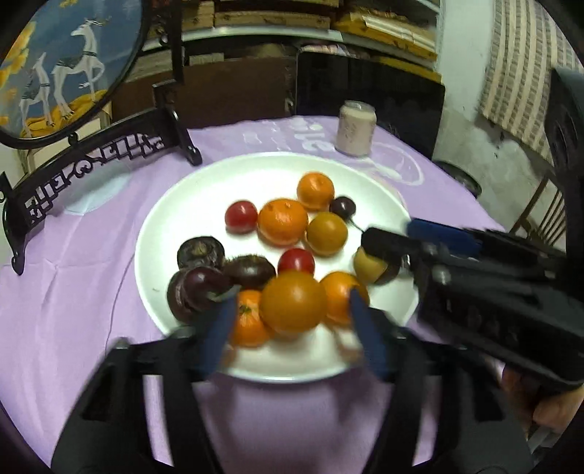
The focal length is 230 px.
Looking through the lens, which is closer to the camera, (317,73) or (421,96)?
(317,73)

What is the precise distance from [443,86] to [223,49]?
1245mm

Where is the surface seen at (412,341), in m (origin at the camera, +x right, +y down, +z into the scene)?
(0.047, 0.043, 0.071)

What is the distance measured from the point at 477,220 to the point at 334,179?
23.5cm

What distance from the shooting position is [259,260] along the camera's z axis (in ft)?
0.503

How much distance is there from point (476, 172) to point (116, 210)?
1664 mm

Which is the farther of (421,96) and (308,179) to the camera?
(421,96)

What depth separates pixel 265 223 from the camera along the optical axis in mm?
190

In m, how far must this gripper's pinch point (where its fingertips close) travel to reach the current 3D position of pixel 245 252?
0.083

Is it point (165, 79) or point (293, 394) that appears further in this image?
point (165, 79)

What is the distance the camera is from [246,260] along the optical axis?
151 millimetres

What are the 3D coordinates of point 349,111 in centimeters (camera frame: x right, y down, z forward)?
(9.4, -19.6, 32.3)

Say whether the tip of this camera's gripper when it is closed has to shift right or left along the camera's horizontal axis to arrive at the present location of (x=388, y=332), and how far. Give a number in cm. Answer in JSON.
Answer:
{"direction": "right", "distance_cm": 4.0}

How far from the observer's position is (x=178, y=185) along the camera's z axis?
21.9cm

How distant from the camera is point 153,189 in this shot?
272 millimetres

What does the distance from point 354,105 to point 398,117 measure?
0.944 m

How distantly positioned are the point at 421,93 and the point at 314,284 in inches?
53.30

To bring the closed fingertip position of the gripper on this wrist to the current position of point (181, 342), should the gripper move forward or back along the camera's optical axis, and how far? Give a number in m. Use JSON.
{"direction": "back", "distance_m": 0.062}

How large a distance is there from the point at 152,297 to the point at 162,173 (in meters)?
0.244

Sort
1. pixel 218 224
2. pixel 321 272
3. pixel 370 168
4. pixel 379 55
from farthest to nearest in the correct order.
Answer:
pixel 379 55 → pixel 370 168 → pixel 218 224 → pixel 321 272

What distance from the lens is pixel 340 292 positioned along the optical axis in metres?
0.140

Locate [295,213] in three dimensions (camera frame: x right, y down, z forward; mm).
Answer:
(3, -16, 193)

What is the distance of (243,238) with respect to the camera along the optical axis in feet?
0.693

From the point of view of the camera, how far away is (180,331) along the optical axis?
7.5 cm

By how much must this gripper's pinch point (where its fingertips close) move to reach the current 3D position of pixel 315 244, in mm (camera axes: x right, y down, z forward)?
(19, -23, 58)

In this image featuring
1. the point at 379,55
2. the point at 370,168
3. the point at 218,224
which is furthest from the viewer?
the point at 379,55

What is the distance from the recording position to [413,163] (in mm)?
363
